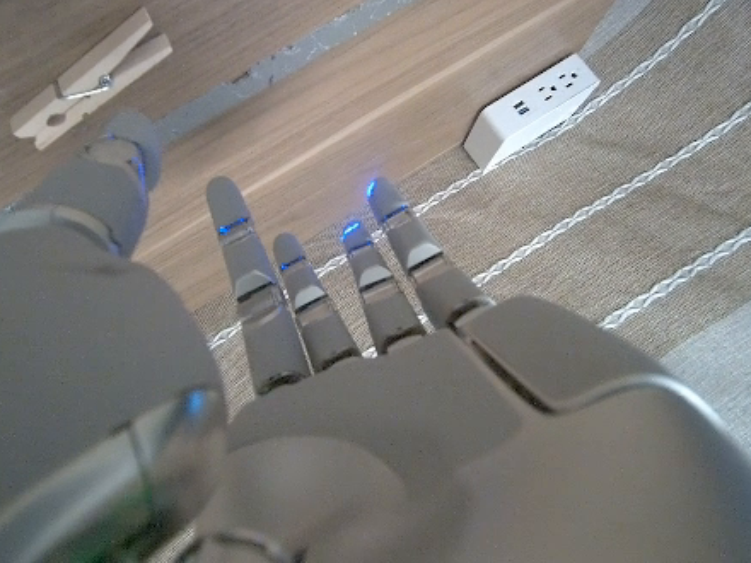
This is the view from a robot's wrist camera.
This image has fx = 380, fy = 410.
1. Would you need to add to the power strip's x-coordinate to reach the centre's x?
no
2. If the robot grabbed at the view's centre and missed the power strip, on which side of the power strip did that attempt land, right or left?
left
